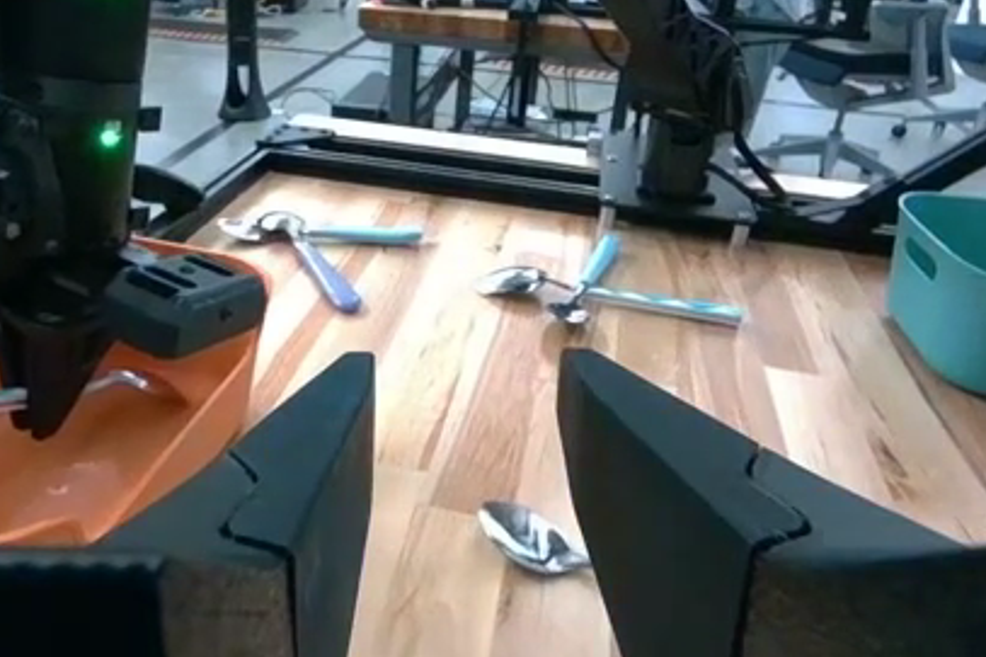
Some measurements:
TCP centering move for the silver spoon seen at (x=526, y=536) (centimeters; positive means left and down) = [-4.1, 17.2]
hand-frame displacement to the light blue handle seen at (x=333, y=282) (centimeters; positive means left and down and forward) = [6.1, 14.8, 40.2]
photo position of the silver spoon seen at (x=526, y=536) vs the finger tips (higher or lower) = lower
